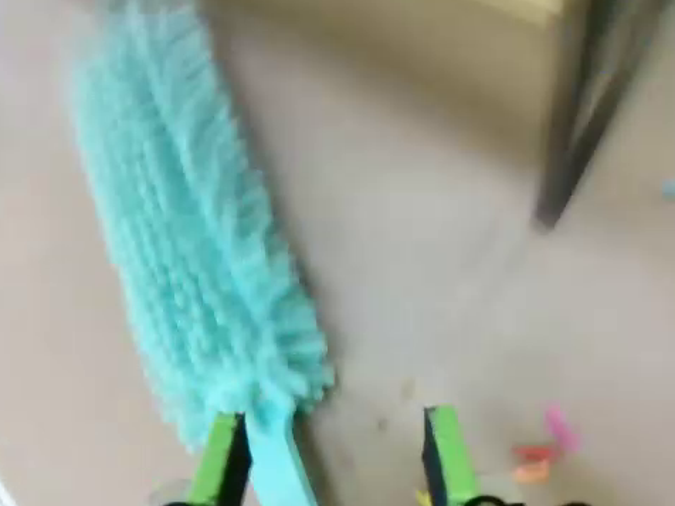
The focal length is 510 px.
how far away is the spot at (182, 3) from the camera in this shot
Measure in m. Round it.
Estimated at 0.38 meters.
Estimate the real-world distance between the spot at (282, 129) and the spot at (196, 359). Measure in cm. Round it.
Looks like 15 centimeters.
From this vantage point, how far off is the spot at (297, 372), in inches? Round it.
That's 11 inches.
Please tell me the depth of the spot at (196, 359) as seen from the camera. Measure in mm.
Somewhere near 290 millimeters.
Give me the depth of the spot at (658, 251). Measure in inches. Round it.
About 9 inches.
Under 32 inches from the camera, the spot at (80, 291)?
yep
